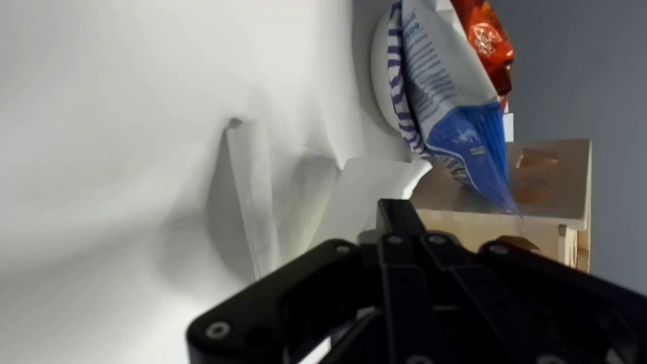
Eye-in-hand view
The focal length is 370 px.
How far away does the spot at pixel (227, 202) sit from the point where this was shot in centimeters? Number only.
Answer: 17.9
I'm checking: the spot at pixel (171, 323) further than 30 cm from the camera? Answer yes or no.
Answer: No
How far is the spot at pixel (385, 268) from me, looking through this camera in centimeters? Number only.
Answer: 10.4
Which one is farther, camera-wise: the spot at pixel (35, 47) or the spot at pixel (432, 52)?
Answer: spot at pixel (432, 52)
